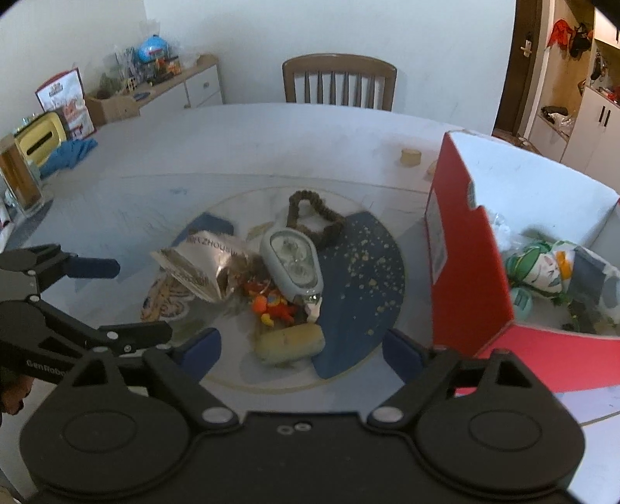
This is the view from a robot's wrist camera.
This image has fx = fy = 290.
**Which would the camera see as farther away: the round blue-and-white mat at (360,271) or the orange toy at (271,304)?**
the round blue-and-white mat

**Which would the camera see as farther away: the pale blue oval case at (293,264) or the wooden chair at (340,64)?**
the wooden chair

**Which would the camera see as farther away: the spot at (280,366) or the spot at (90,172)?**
the spot at (90,172)

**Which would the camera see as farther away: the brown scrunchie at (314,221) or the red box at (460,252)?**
the brown scrunchie

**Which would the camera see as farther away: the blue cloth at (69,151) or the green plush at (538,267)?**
the blue cloth

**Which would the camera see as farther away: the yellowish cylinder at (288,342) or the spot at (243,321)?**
the spot at (243,321)

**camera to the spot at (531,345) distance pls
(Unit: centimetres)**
11.3 centimeters

